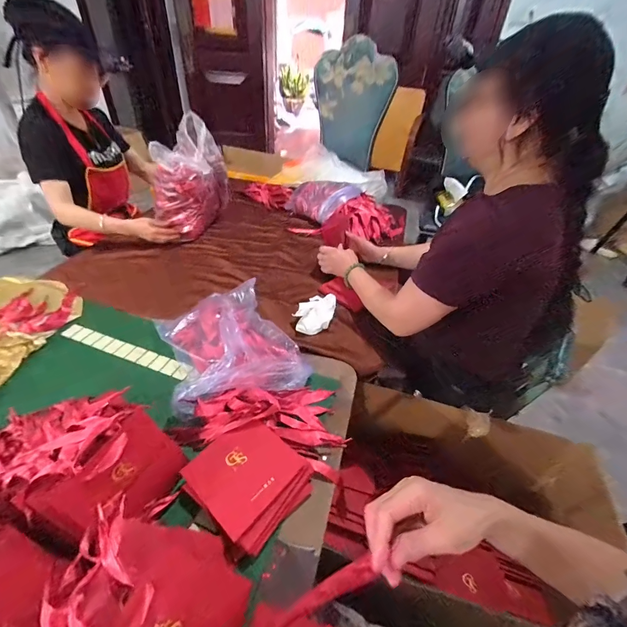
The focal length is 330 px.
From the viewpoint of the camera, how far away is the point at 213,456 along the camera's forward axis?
514 mm

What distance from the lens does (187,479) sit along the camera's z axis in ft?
1.59

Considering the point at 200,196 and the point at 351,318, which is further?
the point at 200,196

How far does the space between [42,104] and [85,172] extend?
0.20 meters

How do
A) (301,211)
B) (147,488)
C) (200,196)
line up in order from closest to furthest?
(147,488) < (200,196) < (301,211)

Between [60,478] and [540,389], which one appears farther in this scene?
[540,389]

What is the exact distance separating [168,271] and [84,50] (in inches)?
27.01

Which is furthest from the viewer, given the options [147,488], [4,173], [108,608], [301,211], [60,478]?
[4,173]

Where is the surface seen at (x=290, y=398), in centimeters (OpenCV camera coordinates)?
(-4.4, 16.2, 62.1)

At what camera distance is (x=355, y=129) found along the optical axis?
6.125 feet

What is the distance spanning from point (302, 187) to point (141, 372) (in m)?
0.92

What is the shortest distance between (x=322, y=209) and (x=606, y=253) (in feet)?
6.79

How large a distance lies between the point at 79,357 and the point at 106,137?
34.77 inches

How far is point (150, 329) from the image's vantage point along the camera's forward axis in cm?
78.5

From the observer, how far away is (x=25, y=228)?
5.777ft

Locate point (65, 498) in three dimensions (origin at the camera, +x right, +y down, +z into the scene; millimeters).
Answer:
(-299, 223, 393)

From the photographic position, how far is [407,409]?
0.80 metres

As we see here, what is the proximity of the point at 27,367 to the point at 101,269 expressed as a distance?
451 millimetres

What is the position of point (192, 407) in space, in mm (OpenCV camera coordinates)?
(-218, 170, 586)

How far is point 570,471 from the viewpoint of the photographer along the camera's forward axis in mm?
668

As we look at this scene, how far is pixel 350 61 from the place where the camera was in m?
1.66

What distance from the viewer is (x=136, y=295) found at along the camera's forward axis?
1.10m

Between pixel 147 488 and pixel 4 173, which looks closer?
pixel 147 488
